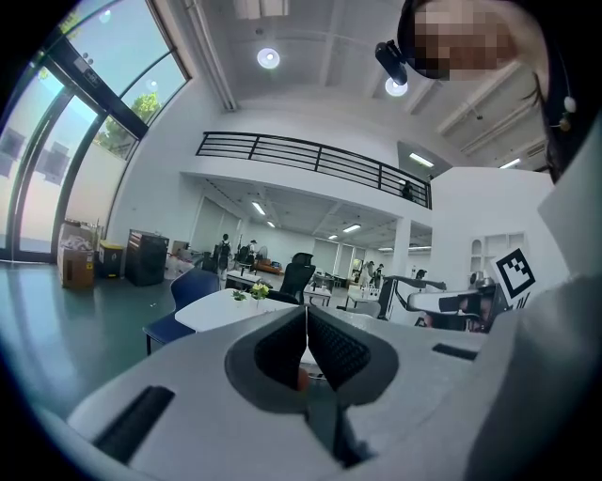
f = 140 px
(1) Check whether the distance from the camera to point (378, 223) exceeds 1000 centimeters. Answer yes or no.
Solution: No.
(2) Along the viewing direction, how far away is point (197, 157)?
Solution: Approx. 256 centimeters.
(3) I'm trying to tell which is farther from the camera, point (381, 234) or point (356, 135).
Solution: Point (381, 234).
